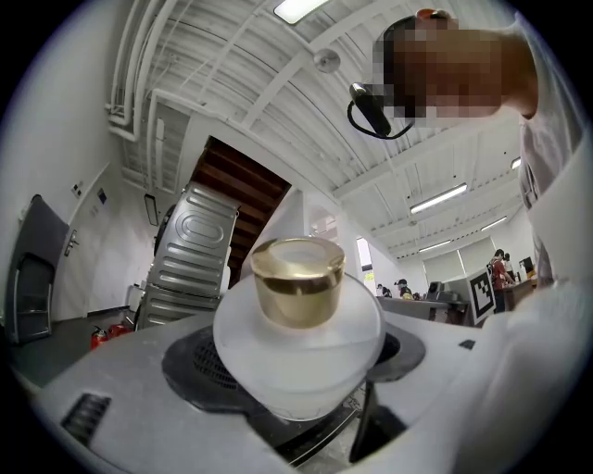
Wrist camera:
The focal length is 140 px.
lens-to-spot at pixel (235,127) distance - 1.1m
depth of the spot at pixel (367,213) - 2.9m
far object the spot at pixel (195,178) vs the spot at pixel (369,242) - the spot at pixel (369,242)
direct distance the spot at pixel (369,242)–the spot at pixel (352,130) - 2.8m
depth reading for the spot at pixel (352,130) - 1.4m
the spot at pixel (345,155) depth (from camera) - 1.7m
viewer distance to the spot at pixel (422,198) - 2.2m
